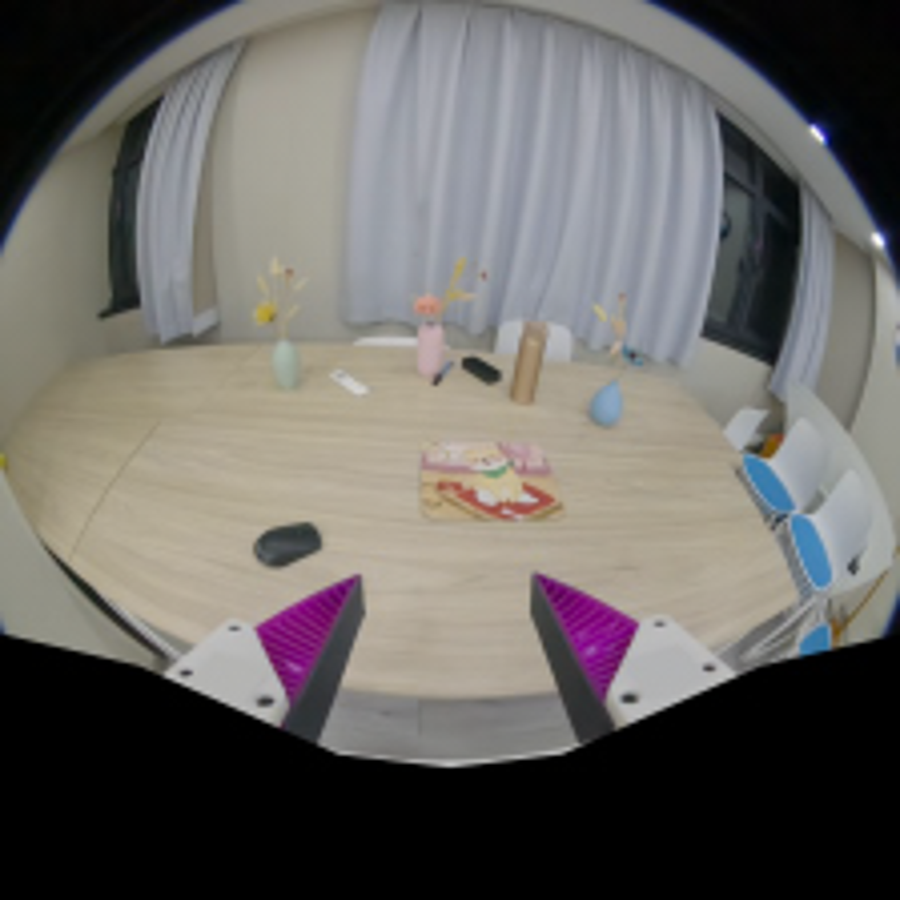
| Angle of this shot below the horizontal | 39 degrees |
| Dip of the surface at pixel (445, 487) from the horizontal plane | 0 degrees |
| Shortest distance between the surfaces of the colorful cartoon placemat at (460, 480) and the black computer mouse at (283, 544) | 18.0 cm |
